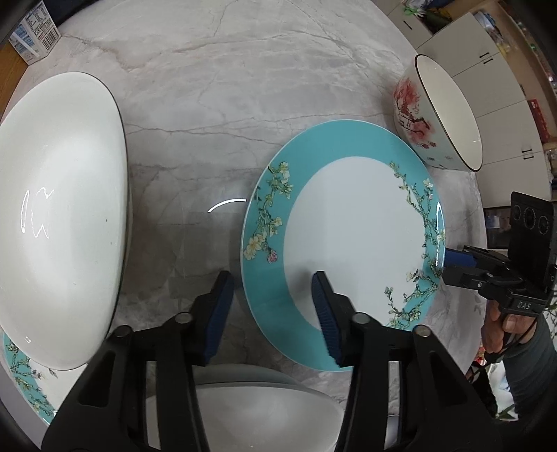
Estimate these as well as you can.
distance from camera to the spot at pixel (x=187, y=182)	4.2in
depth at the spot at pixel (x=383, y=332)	2.4in
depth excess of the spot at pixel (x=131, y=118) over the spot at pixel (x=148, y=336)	1.4in
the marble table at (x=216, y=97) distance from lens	4.2in
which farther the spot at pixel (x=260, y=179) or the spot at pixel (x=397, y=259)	The spot at pixel (x=397, y=259)
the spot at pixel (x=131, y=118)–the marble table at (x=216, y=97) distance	2.1in
